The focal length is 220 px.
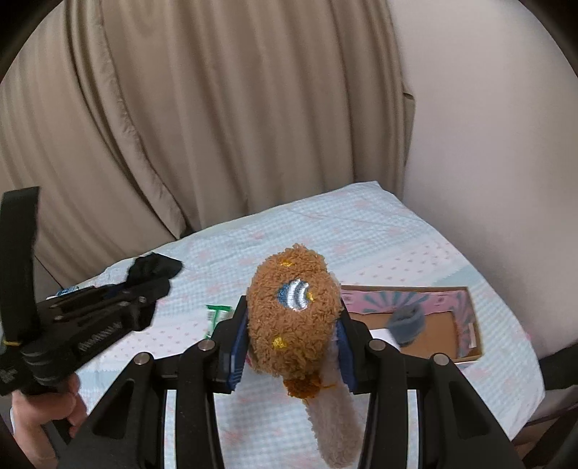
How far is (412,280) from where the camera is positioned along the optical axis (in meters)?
0.527

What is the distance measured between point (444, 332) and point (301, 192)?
2.525 feet

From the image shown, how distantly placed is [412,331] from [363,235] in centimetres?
36.8

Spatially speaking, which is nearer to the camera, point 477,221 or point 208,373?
point 208,373

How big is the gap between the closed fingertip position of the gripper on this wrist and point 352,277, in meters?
0.482

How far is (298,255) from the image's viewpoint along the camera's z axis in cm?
10.9

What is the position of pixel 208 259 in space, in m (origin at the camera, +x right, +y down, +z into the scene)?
(-0.274, 0.050, 0.718)

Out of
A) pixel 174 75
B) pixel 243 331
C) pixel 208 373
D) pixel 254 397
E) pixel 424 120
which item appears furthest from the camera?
pixel 424 120

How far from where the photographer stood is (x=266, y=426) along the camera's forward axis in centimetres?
33.7

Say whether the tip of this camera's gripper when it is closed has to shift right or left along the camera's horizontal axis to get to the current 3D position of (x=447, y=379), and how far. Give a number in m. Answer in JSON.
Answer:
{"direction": "right", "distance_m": 0.051}

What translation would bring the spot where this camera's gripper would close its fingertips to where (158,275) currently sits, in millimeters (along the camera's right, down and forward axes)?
(-100, -14, 17)

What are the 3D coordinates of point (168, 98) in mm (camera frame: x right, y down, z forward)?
(-451, -545, 601)

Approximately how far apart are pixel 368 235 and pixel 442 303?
33.2 centimetres

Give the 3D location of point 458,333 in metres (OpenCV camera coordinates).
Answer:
(0.374, 0.196, 0.359)

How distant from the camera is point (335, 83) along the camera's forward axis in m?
0.665

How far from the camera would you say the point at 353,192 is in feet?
2.681

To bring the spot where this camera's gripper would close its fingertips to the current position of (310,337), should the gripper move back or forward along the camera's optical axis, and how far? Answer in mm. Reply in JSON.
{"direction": "back", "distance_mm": 43}

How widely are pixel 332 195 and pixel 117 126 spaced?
34.80 inches

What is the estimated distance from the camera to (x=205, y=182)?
2.637 ft

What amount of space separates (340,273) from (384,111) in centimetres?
72.2

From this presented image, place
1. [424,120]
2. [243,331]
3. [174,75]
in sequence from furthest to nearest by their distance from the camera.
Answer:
[424,120] → [174,75] → [243,331]

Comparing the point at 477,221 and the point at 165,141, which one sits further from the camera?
the point at 165,141

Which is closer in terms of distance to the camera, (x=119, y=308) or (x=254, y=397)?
(x=119, y=308)

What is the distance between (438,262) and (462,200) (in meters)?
0.287

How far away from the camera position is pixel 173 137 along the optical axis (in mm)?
702

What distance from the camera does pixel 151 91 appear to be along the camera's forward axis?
22.25 inches

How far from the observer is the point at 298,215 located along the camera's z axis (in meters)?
0.765
